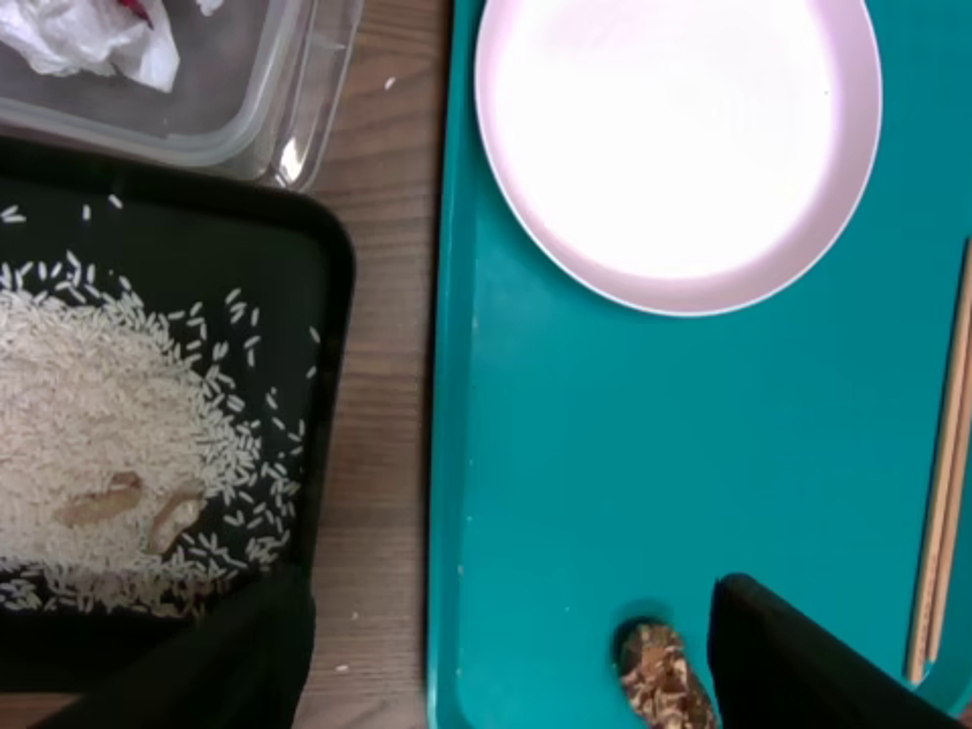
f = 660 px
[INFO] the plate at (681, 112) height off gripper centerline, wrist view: up by 4 cm
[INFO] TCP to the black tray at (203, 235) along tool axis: 18 cm
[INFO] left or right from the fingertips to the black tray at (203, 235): left
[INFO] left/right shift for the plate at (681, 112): right by 8 cm
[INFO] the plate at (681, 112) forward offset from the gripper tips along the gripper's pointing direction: 25 cm
